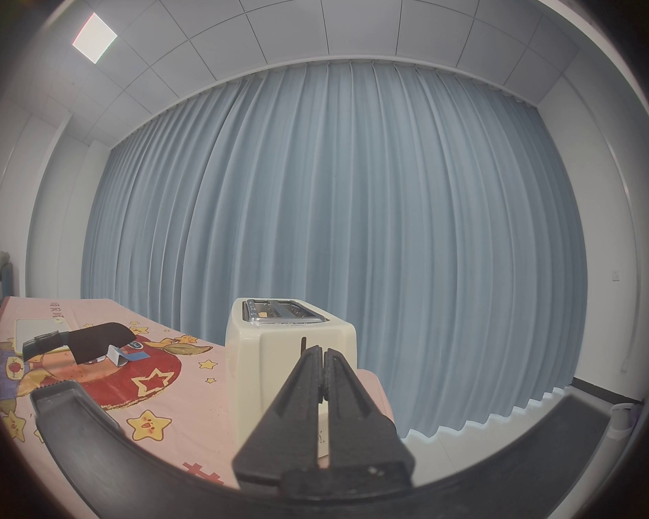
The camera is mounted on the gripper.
Input: 1600 millimetres — is the point at 464,225 closer than that to the camera?
Output: Yes
Input: Could you check if the point at 369,217 is closer to the camera than 1200 millimetres?
Output: Yes
Input: I want to know how far the toaster at 282,351 is from the camera. [millimeters] Number only.
Output: 138
Input: Depth to the point at 310,135, please. [millimeters] Number only.
Output: 949
